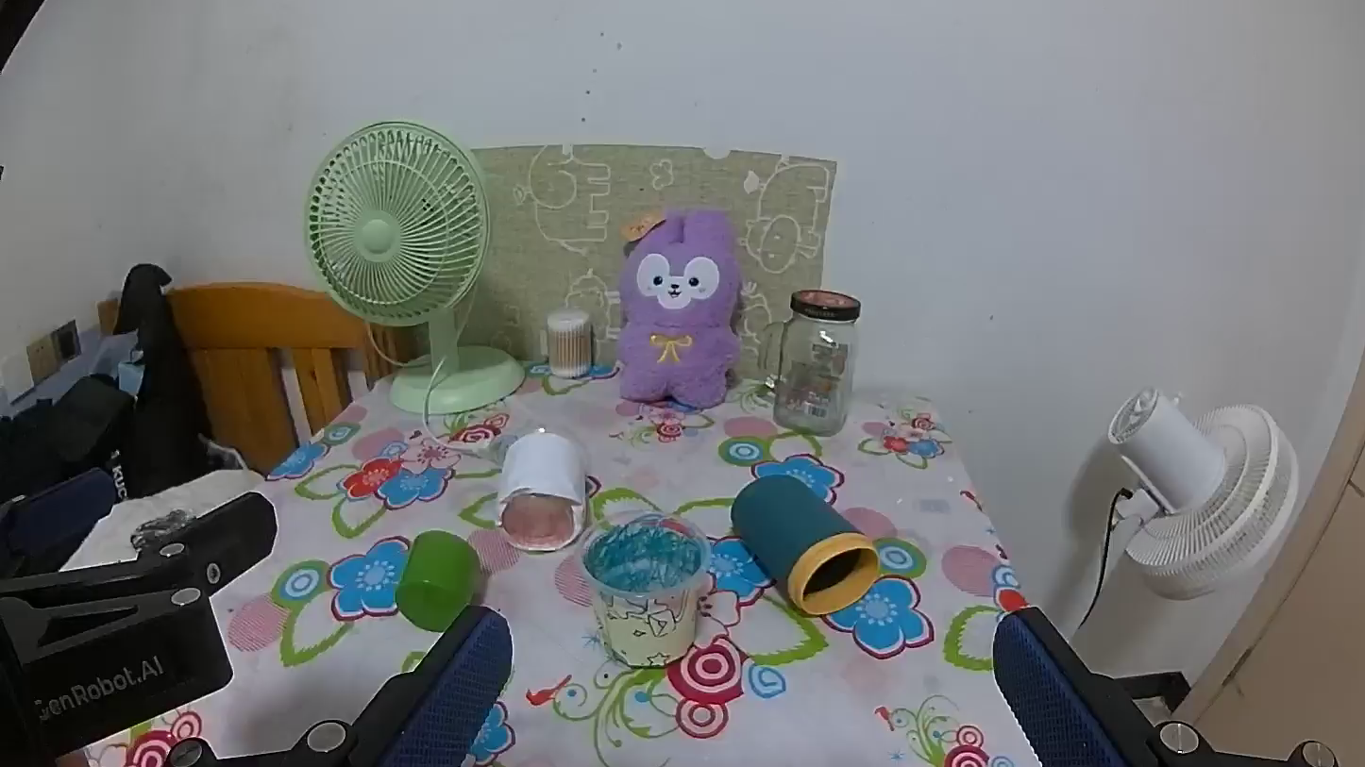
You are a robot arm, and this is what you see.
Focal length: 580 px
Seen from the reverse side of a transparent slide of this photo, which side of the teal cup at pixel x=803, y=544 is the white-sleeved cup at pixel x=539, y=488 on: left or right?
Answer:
Right.
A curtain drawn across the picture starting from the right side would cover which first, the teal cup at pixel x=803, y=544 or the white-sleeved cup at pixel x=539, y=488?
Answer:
The teal cup.
